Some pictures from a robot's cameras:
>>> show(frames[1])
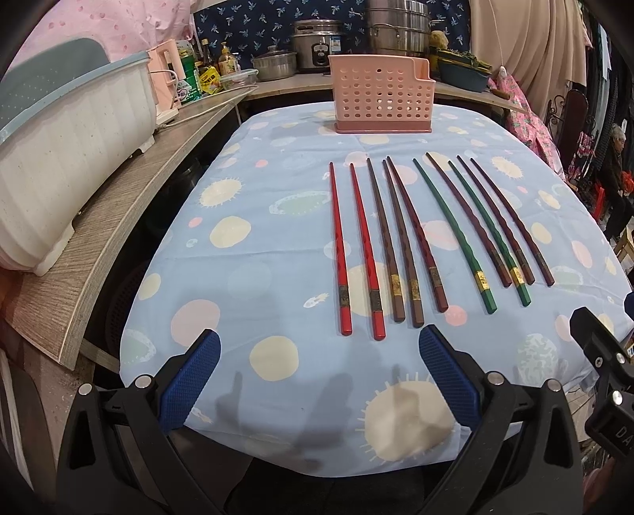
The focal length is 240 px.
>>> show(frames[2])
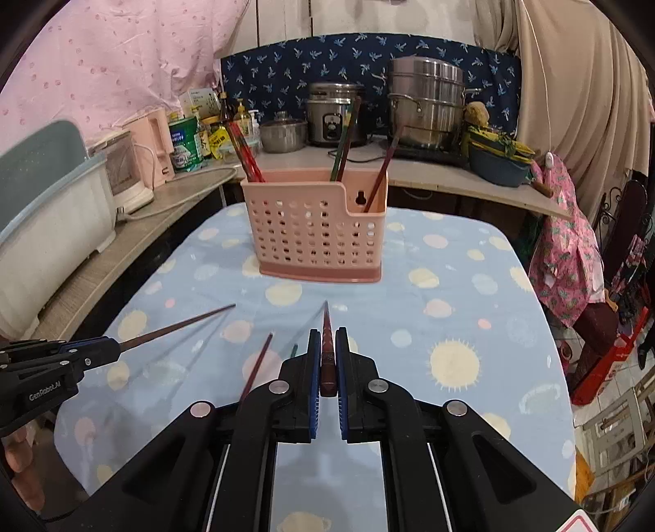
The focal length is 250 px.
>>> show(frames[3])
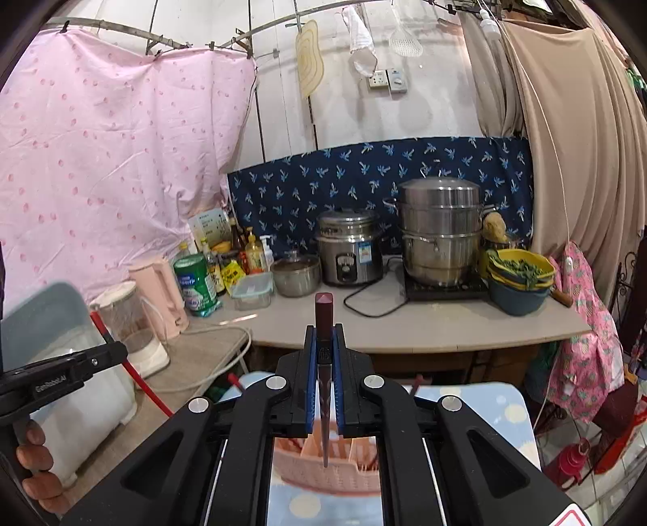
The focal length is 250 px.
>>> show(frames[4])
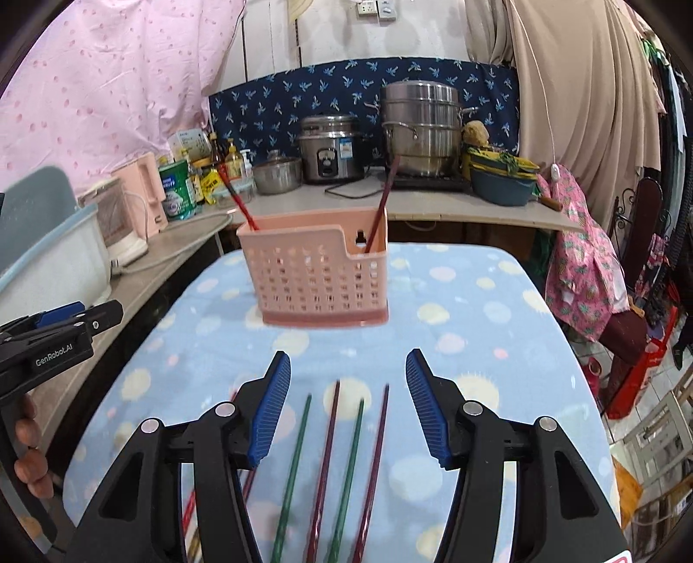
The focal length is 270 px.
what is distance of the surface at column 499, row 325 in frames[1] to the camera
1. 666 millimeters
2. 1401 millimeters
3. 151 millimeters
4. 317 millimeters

3

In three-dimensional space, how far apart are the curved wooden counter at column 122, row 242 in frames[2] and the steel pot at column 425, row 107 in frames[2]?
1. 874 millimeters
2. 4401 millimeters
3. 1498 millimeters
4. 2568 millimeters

1

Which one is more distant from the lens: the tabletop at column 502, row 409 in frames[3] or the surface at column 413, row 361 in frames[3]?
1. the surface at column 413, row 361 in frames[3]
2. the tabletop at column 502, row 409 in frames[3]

1

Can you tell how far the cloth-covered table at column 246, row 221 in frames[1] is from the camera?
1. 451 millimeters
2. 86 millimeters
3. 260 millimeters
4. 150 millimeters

3

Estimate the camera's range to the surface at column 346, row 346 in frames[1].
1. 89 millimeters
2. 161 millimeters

2

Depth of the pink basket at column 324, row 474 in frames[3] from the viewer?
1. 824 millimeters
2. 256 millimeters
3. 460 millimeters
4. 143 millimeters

2

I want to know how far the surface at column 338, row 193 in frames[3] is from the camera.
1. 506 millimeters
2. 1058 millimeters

2

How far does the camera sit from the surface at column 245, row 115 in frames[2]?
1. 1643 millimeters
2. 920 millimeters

2

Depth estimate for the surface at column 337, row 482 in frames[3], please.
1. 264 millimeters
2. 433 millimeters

1

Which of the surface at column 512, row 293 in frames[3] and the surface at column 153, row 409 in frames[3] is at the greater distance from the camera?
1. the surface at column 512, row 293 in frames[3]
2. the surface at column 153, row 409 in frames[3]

1

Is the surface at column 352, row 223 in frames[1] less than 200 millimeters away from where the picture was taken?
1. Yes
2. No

2

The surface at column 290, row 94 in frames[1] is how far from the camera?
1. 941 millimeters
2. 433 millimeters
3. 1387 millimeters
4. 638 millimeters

4

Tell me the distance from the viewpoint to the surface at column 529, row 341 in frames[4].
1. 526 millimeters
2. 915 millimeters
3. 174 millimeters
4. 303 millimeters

4

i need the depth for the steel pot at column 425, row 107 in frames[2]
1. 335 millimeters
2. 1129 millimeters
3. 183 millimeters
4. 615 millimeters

4

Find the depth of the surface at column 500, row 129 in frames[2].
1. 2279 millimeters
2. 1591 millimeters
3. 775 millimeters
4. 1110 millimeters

3

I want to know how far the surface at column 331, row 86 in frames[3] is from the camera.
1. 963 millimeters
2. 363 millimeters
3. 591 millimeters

1

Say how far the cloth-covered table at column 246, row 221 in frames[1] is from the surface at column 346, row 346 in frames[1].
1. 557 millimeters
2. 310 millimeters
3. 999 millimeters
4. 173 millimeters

4

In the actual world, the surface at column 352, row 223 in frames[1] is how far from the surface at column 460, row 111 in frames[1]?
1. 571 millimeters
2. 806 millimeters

1

